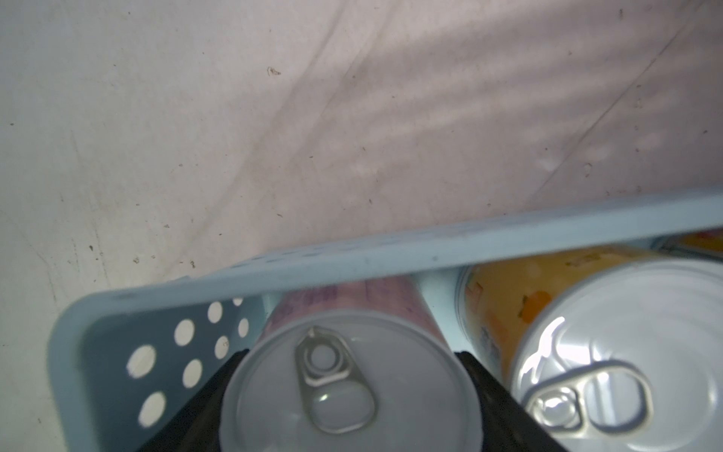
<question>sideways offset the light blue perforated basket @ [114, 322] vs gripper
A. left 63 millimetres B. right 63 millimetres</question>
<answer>A</answer>
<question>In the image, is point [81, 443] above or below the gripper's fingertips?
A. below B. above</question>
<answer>A</answer>
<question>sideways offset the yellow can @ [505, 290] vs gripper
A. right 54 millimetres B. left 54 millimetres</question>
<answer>A</answer>
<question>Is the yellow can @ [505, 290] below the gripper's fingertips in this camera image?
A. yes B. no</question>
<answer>B</answer>
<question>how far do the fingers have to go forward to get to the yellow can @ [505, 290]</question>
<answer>8 millimetres</answer>
